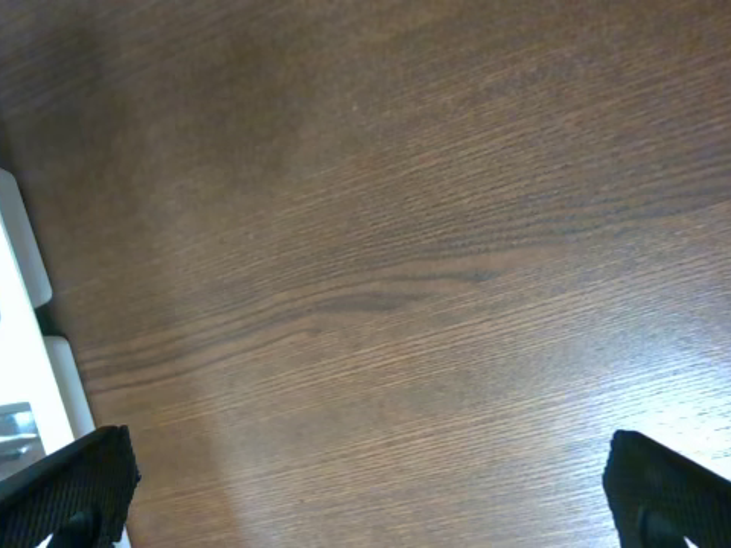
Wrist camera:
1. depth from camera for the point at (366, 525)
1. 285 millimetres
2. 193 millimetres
1
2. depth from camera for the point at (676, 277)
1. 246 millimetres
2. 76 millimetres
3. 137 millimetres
1
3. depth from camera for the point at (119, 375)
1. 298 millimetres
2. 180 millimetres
1
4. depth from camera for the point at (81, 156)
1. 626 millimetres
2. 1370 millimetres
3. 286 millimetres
3
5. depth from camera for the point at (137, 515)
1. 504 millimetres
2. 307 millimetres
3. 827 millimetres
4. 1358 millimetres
2
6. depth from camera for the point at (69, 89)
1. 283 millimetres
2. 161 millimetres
1
